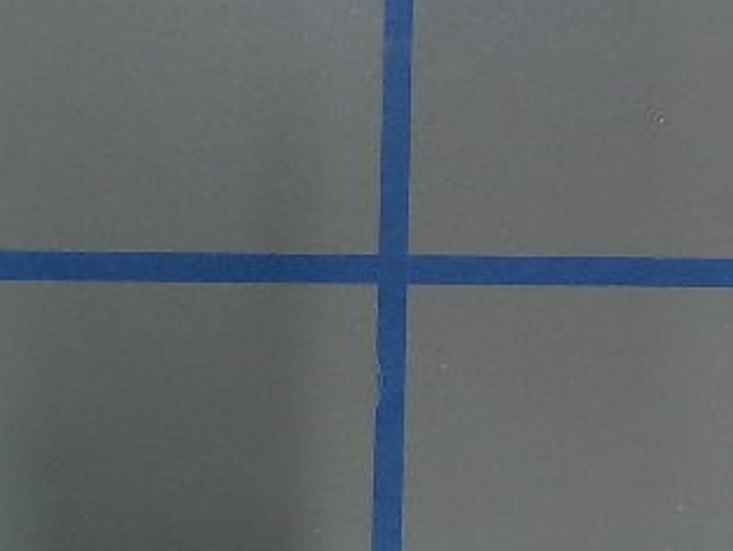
camera range to the spot at 617,171: 37.0 centimetres
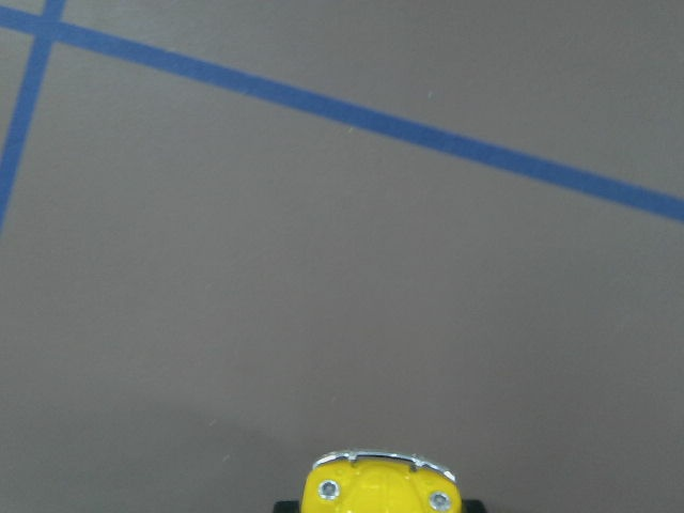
camera range to the spot at 661,347: 22.1 centimetres
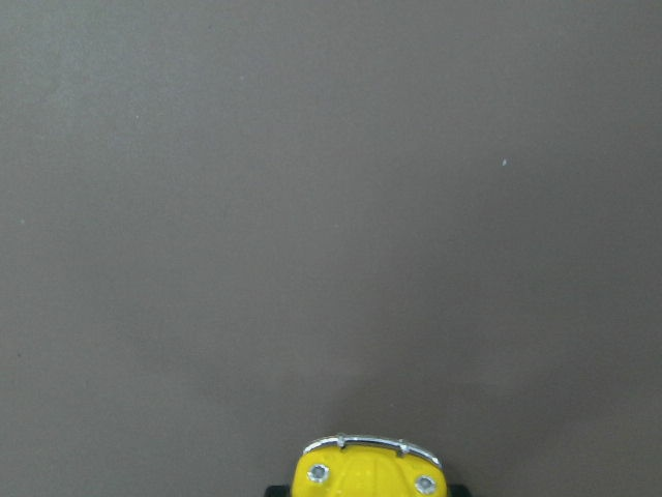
camera range to the spot at 658,94: 17.2 centimetres
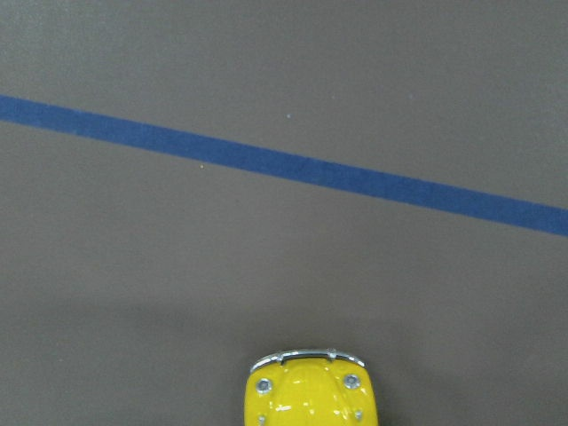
camera range to the spot at 390,348: 16.6 centimetres
